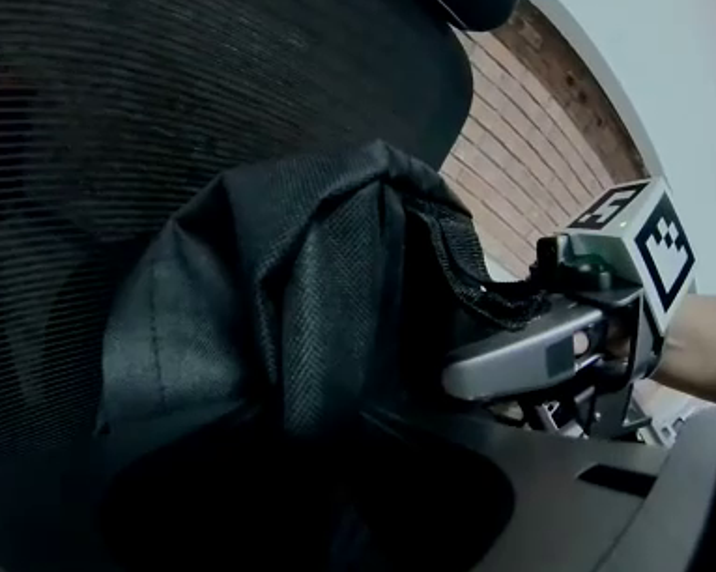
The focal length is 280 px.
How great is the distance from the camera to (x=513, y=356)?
0.132 metres

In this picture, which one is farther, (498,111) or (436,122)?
(498,111)

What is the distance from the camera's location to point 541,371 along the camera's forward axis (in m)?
0.136

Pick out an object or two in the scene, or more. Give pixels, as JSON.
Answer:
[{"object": "black fabric bag", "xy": [283, 300]}]

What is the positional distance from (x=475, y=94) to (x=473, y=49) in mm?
124

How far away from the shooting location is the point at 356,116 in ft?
0.732

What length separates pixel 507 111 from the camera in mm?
715

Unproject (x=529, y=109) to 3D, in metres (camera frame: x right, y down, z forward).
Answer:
(0.538, -0.509, 0.716)

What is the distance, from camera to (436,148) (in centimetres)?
33.5

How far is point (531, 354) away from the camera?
132 millimetres

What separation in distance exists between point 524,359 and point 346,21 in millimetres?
253

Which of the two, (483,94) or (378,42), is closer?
(378,42)

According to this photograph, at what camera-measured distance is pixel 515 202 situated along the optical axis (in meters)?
0.882

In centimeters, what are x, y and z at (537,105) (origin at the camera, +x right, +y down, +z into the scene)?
(56.6, -52.1, 71.1)

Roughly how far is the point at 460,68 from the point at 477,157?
1.806ft

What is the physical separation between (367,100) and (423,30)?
0.109 meters

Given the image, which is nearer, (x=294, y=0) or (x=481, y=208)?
(x=294, y=0)

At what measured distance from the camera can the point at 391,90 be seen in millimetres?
235
